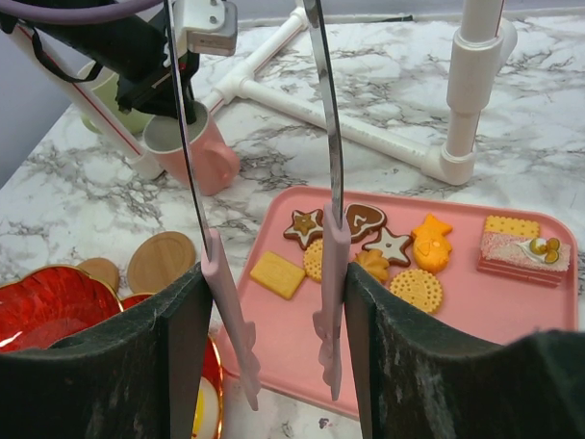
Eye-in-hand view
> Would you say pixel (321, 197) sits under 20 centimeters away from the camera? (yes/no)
no
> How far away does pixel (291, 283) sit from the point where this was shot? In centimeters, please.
39 centimeters
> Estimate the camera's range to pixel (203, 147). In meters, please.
0.43 meters
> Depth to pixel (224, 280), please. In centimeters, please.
13 centimeters
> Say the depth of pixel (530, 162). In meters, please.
0.40 meters
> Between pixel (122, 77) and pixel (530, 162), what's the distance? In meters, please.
0.44 meters
